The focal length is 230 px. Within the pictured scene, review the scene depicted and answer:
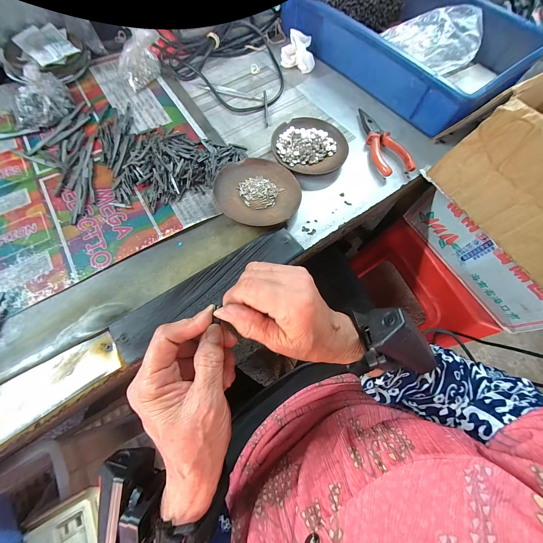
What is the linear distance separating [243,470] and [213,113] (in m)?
0.523

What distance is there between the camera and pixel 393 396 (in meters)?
0.239

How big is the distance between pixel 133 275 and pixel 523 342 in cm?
139.9

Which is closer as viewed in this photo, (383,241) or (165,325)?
(165,325)

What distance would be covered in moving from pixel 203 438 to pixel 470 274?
479 millimetres

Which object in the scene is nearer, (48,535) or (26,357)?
(26,357)

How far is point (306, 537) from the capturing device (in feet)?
0.528

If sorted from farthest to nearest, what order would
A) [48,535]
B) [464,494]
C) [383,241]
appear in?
[383,241] → [48,535] → [464,494]

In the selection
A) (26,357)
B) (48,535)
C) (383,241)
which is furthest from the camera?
(383,241)

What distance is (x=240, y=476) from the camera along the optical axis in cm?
27.6

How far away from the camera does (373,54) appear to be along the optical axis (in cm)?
38.1

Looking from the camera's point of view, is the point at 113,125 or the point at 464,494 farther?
the point at 113,125

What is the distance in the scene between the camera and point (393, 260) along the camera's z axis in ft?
1.816

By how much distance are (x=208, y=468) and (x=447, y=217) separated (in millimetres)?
476

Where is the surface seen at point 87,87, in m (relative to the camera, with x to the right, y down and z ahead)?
(-0.318, -0.318, 0.394)

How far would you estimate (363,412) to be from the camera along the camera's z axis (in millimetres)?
250

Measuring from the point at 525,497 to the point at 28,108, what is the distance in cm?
65.9

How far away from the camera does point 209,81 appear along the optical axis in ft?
1.318

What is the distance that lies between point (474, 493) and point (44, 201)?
51.0cm

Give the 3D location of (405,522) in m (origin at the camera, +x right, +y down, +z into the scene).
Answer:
(0.084, 0.158, 0.144)

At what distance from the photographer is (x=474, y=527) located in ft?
0.421

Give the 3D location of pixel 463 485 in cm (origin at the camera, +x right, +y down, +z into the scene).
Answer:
(12.0, 13.3, 14.2)

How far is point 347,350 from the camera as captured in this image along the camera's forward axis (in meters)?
0.201
